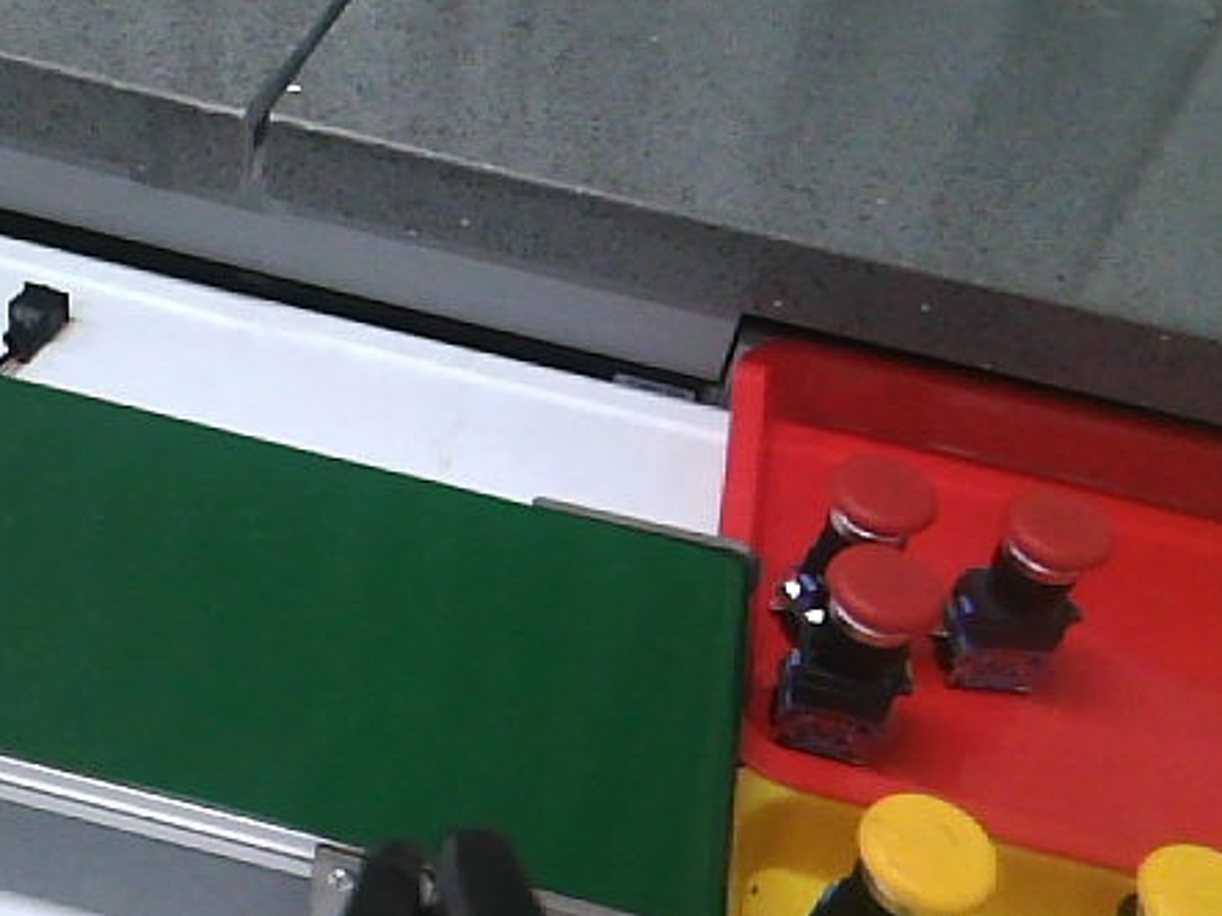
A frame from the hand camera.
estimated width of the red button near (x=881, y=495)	3.5 cm
